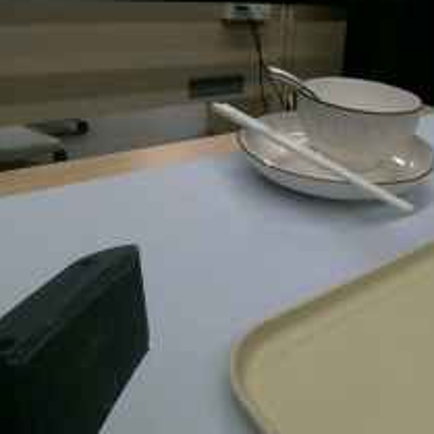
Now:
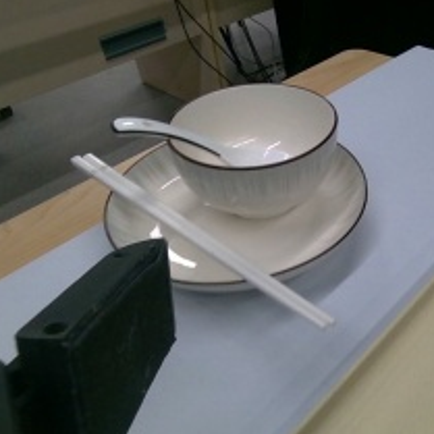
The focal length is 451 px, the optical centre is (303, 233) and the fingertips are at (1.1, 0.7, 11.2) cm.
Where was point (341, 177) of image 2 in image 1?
[413, 156]
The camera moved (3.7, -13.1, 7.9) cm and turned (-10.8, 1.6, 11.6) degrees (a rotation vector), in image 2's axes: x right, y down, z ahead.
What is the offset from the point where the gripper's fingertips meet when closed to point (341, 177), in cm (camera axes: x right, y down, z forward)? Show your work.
In image 1: (413, 156)
Lens distortion: small
Corrected for the turn = (413, 156) rotated by (10.8, -1.6, -11.6) degrees = (378, 45)
Parallax in y = 45 - 177 = -132 px
Pixels from centre = 45 - 233 = -188 px
Depth = (focal length · move down - pixels from centre · move ahead) / parallax = (451 · (-13.1) - (-188) · 7.9) / (-132) = (-5908.1 - (-1485.2)) / (-132) = -4422.9 / (-132) = 33.5 cm
Right of the camera = (x - centre x) · depth / focal length = (341 - 303) · 33.5 / 451 = 2.8 cm
Down from the camera = (y - centre y) · depth / focal length = (177 - 233) · 33.5 / 451 = -4.2 cm
From the fingertips = (right, down, depth) - fingertips = (2.8, -4.2, 33.5) - (1.1, 0.7, 11.2) = (1.7, -4.9, 22.3) cm
Between the fingers? no
